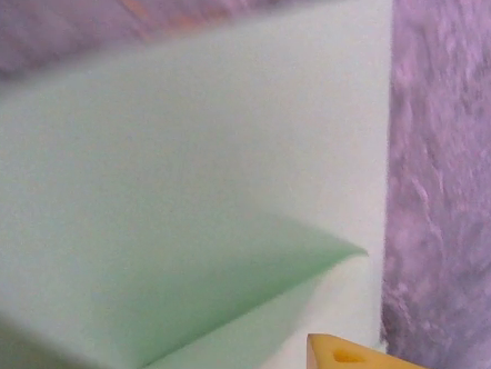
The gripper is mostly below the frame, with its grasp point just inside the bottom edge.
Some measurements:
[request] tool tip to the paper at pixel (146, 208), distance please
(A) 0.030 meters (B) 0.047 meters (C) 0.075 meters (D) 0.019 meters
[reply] B
